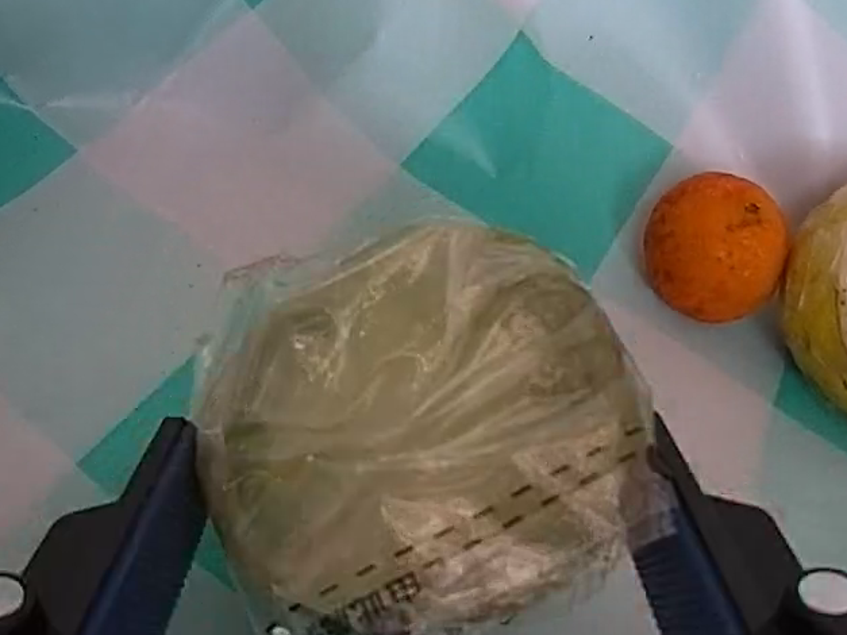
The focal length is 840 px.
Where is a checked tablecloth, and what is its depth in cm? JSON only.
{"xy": [15, 15], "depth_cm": 17.3}
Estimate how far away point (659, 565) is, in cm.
9.6
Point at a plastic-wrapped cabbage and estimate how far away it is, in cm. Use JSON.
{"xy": [420, 420], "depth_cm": 10.0}
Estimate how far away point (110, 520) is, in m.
0.09
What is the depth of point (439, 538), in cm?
9.0
